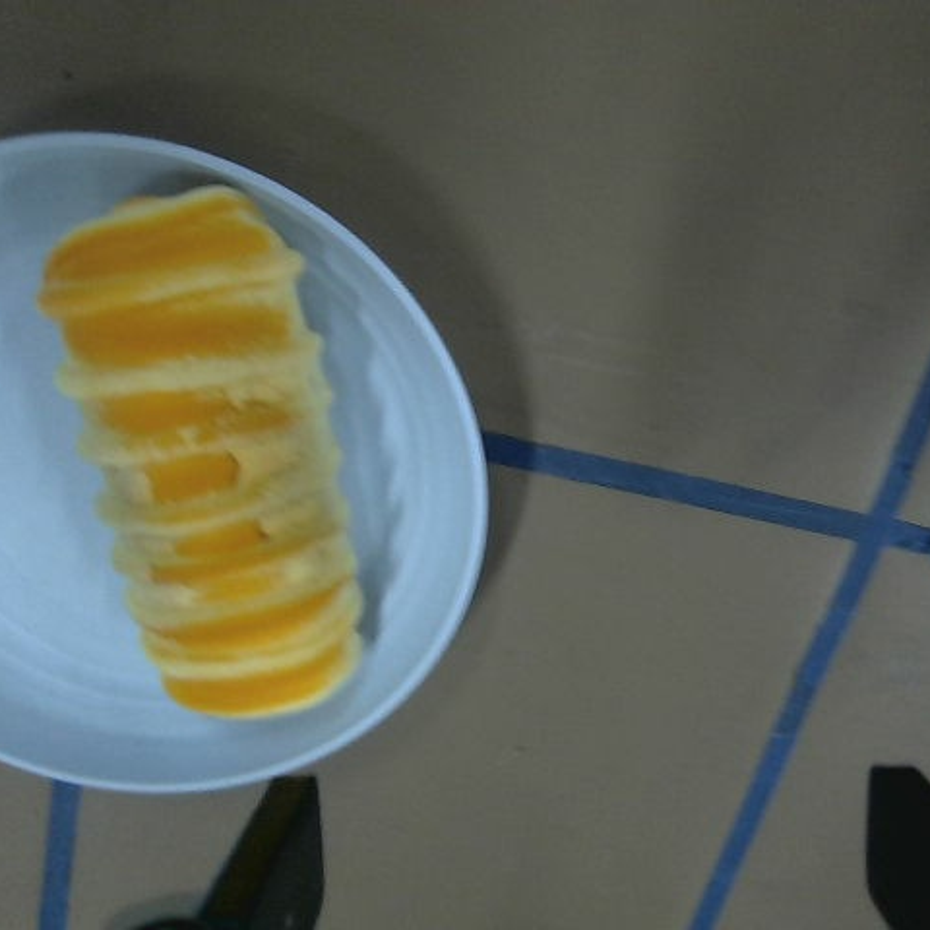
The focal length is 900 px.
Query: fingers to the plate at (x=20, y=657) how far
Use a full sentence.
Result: The distance separating the plate at (x=20, y=657) from the fingertips is 21.4 centimeters.
